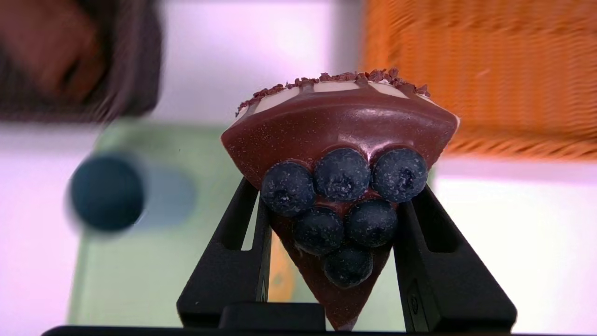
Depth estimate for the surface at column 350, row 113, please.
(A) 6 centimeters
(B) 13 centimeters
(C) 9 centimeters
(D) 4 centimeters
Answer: C
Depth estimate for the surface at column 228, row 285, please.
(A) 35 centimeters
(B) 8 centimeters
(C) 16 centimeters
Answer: B
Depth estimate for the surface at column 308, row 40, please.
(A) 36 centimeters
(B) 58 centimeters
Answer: A
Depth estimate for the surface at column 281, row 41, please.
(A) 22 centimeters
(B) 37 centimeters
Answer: B
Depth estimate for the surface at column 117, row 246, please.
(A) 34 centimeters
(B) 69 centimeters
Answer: A
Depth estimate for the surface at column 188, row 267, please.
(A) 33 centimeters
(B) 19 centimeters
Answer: A
